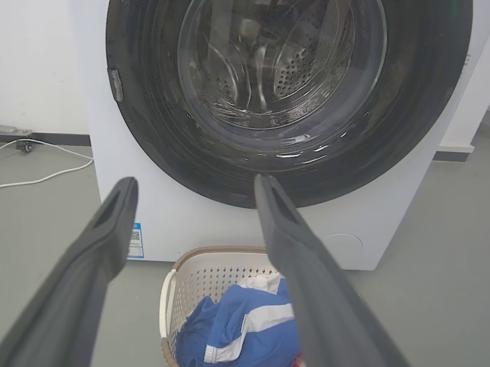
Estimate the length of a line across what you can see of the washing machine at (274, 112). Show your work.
Physical size ≈ 59.5 cm
Endpoints: (87, 112), (452, 112)
Apparent size = 452 − 87 = 365 px
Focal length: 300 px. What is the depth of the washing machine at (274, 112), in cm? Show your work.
Depth = focal length × physical size / apparent size = 300 × 59.5 / 365 = 48.9 cm
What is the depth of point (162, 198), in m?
0.579
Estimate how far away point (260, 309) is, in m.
0.482
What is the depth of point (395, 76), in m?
0.422
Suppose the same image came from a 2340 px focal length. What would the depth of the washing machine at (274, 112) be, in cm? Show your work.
Depth = focal length × physical size / apparent size = 2340 × 59.5 / 365 = 381.5 cm
